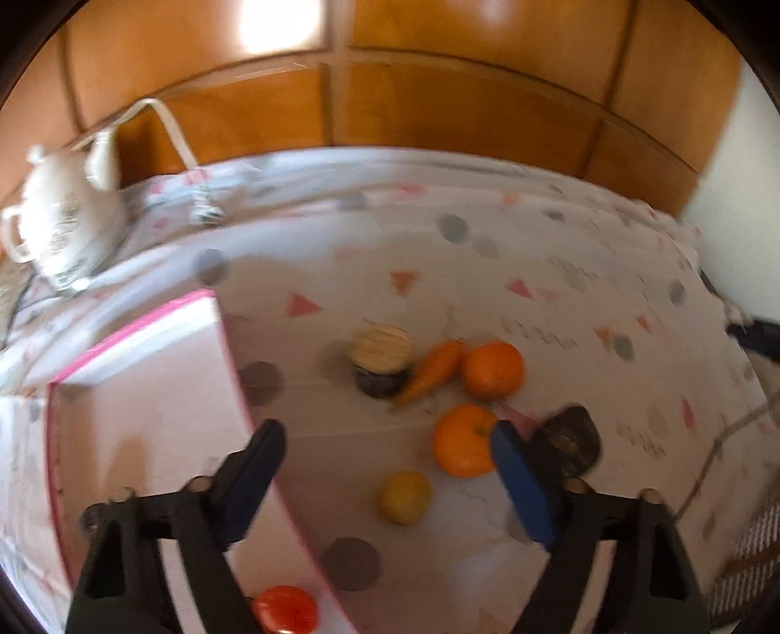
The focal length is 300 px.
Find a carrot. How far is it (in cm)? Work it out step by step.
Pixel: (432, 370)
Endpoints: (394, 399), (465, 346)
Apparent size = √((465 − 394)² + (399 − 346)²) = 89 px
Actual size ≈ 5.5 cm
Distance from the camera = focal length × actual size / apparent size = 300 × 5.5 / 89 = 18.5 cm
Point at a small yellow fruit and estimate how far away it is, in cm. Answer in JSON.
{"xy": [404, 497], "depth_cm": 13.1}
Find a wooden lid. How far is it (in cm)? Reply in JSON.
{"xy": [383, 361], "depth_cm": 16.4}
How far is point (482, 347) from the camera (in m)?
0.172
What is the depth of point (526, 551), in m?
0.129
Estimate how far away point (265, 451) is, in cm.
8.7
